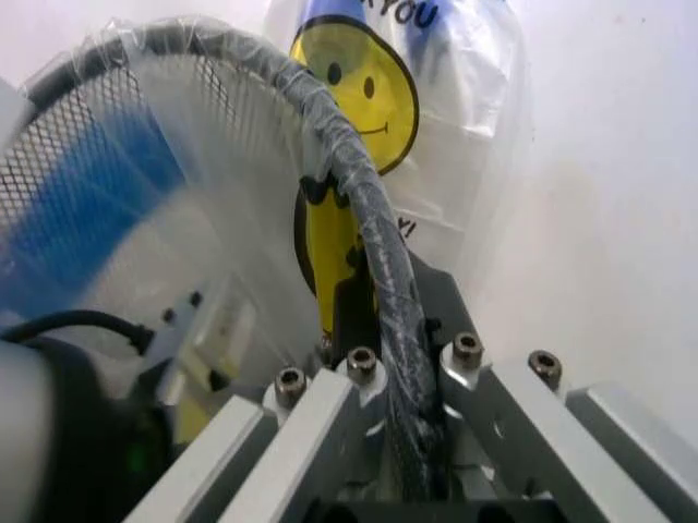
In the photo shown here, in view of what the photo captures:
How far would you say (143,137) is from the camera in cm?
17.8

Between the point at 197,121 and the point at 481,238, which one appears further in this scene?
the point at 481,238

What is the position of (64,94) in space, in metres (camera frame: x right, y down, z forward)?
(-0.132, -0.060, 0.163)

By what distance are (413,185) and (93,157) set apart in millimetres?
284

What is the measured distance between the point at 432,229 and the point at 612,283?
0.638ft

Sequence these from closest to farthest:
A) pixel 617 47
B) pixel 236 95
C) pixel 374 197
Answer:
pixel 374 197 → pixel 236 95 → pixel 617 47

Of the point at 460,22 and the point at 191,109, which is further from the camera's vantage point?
the point at 460,22

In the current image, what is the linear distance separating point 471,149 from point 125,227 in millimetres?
303

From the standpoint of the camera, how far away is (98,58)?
16.0cm

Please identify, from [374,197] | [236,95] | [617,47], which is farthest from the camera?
[617,47]

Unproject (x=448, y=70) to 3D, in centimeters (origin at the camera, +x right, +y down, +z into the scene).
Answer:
(10.4, -14.8, 36.0)

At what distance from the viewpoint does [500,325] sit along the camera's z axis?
1.367ft

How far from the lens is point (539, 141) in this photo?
0.36 m

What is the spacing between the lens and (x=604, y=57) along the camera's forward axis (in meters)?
0.34

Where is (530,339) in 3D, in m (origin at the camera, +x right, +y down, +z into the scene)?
(0.214, 0.065, 0.409)

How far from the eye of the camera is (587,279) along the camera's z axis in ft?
1.24

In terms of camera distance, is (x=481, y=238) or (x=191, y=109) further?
(x=481, y=238)

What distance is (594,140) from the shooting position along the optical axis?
35.0 centimetres

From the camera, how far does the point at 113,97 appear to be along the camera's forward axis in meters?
0.17

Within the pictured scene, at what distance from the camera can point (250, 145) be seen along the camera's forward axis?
0.544 feet

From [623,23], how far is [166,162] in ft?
1.33

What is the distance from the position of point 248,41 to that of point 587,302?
39.8 centimetres
